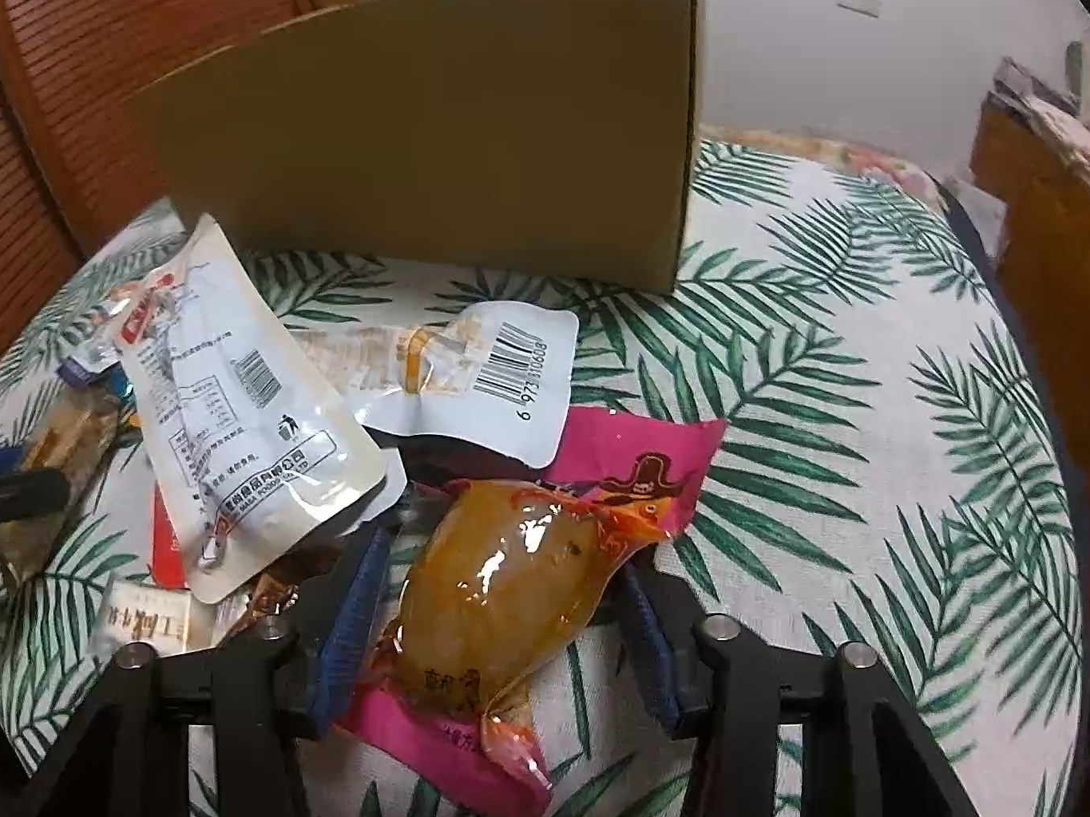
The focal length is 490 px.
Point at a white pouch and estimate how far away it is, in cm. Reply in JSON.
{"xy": [487, 378], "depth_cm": 13.7}
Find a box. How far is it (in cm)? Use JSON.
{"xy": [496, 122], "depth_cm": 15.1}
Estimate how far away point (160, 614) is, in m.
0.110
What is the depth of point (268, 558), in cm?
11.6
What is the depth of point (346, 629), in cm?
7.8
